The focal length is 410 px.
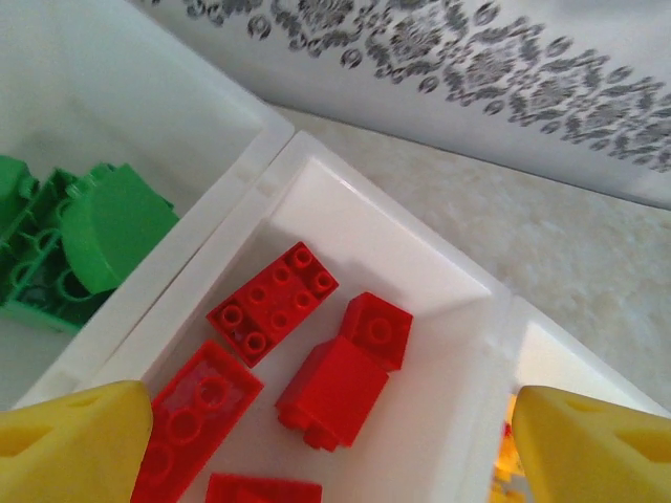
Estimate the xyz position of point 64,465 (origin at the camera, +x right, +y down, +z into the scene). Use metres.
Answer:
(-0.042, 0.034, 0.065)

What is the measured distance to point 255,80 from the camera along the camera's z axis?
27.1cm

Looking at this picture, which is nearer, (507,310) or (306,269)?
(507,310)

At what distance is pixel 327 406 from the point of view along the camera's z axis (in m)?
0.179

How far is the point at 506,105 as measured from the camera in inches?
11.90

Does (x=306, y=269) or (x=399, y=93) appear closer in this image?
(x=306, y=269)

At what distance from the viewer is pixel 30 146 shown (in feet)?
0.645

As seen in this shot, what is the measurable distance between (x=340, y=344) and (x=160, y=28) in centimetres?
15.4

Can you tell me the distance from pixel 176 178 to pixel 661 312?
420 millimetres

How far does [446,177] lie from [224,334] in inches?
8.38

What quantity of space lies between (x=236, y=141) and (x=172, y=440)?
0.409 feet

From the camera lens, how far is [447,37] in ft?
0.816

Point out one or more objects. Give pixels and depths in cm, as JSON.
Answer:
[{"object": "translucent white tray", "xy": [210, 262], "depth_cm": 13.7}]

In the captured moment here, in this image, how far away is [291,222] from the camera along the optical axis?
8.30 inches

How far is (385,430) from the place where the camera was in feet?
0.605

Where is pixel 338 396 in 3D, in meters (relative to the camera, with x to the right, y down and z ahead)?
(0.004, 0.063, 0.183)

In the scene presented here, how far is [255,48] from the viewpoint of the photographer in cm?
25.1

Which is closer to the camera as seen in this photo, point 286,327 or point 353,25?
point 286,327
